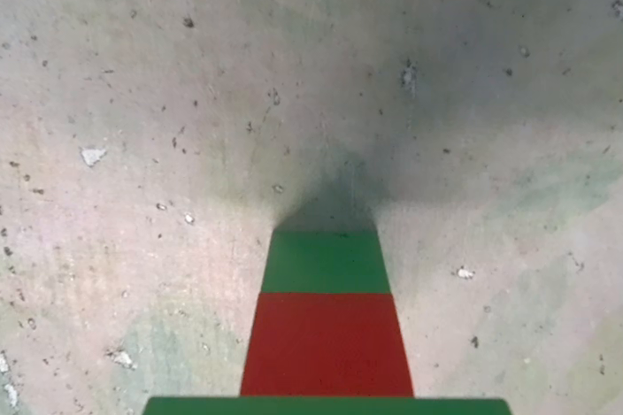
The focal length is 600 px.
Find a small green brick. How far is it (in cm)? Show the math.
Position in the image: (314, 261)
Endpoints: (266, 262), (383, 262)
Size in pixels = 383 - 266 = 117 px
Actual size ~ 3.1 cm
Depth = focal length * actual size / size in pixels = 600 * 3.1 / 117 = 15.9 cm
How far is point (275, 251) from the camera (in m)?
0.16
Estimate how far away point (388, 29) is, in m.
0.16
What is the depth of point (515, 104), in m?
0.16
